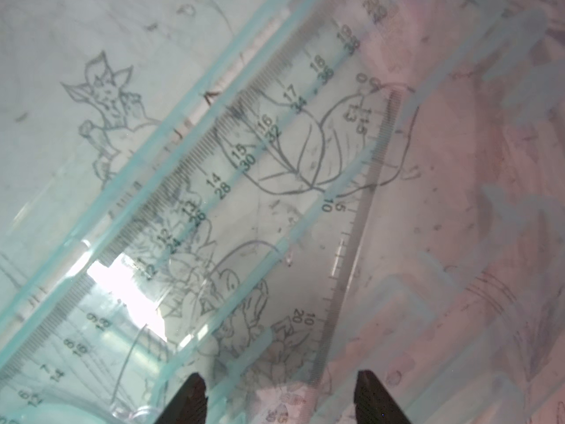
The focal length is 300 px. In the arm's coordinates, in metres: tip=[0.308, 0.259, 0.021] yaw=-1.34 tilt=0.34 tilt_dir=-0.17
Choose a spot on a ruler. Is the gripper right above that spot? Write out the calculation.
Ruler: at (181, 282)
Where the gripper would land: (279, 369)
Offset right in the picture: about -0.032 m
Offset up in the picture: about 0.032 m
Picture right, in the arm's axes = (cos(yaw), sin(yaw)) = (cos(-1.34), sin(-1.34)) = (0.229, -0.973)
Picture up, in the arm's axes = (-sin(yaw), cos(yaw)) = (0.973, 0.229)
Move = offset right * picture right + offset up * picture up = -0.032 * (0.229, -0.973) + 0.032 * (0.973, 0.229) = (0.024, 0.038) m
New position = tip + move = (0.308, 0.259) + (0.024, 0.038) = (0.332, 0.297) m
Length of the move = sqrt(0.024^2 + 0.038^2) = 0.045 m
Lined up (within 0.02 m)? 0.045 >= 0.02, so no
